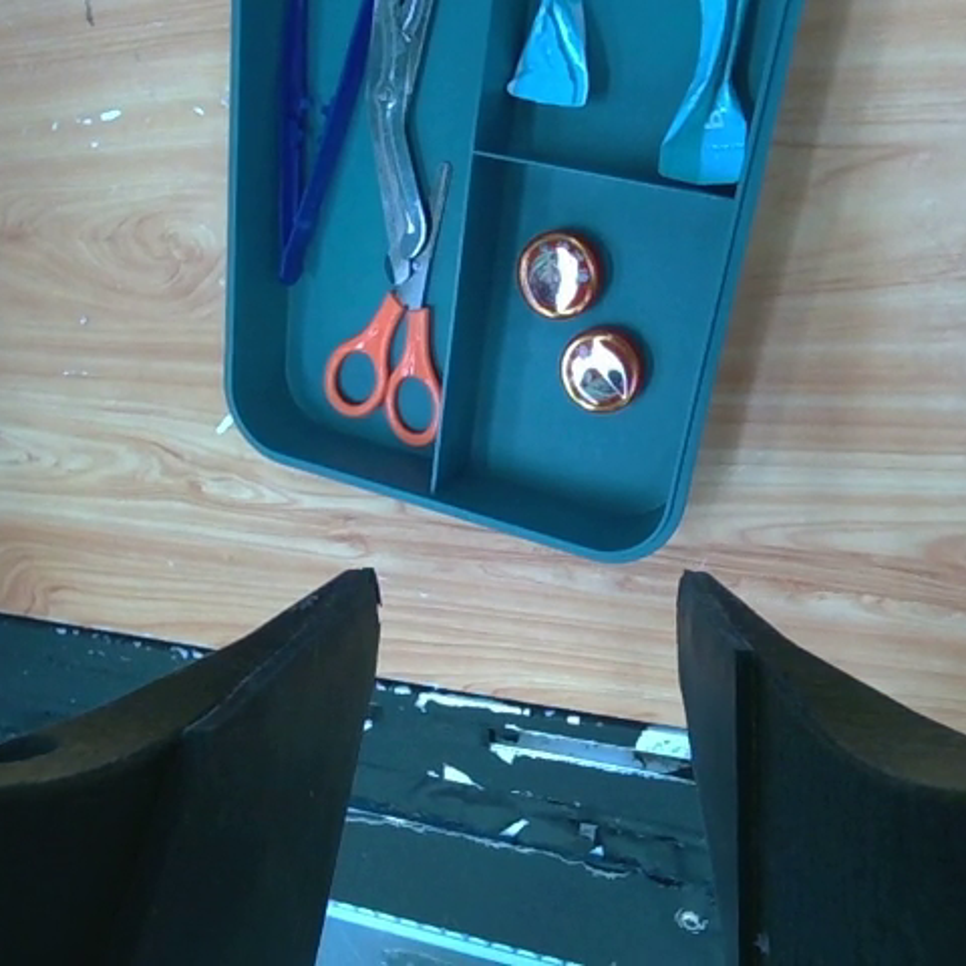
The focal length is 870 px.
Input: Relative to the hand, does the scissors near (405, 300) fall on the left or right?
Output: Left
Input: I need the approach-axis distance from the fingertips to the teal tray near (570, 477).
Output: 10.2 cm
Input: How far is the teal tray near (570, 477) displaced sideways from the gripper fingers?
Output: Right by 0.9 cm
